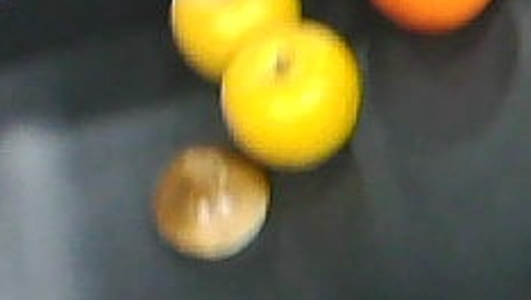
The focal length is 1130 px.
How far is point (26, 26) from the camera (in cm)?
75.9
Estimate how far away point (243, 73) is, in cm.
63.4
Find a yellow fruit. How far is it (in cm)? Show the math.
Position in the image: (293, 82)
Endpoints: (277, 28), (307, 168)
Size in pixels = √((307 - 277)² + (168 - 28)²) = 143 px
Physical size ≈ 8.1 cm
Distance = focal length · physical size / size in pixels = 1130 · 8.1 / 143 = 64.0 cm
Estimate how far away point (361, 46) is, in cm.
70.6
